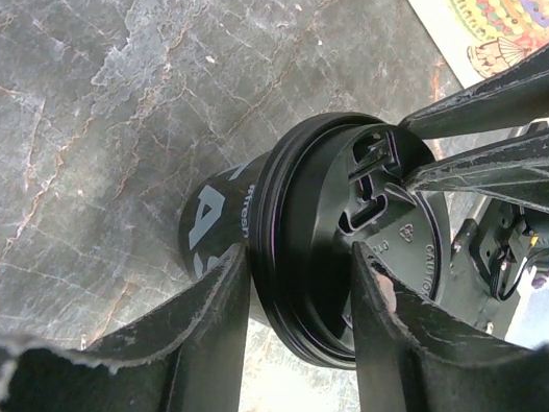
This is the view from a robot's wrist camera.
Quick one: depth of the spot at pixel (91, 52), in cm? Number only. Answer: 19
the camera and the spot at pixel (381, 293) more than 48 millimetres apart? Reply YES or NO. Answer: YES
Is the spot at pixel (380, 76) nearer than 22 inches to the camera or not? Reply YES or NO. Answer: YES
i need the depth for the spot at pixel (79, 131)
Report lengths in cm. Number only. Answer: 19
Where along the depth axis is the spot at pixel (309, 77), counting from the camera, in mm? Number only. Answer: 268
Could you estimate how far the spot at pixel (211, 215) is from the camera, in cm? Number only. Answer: 17
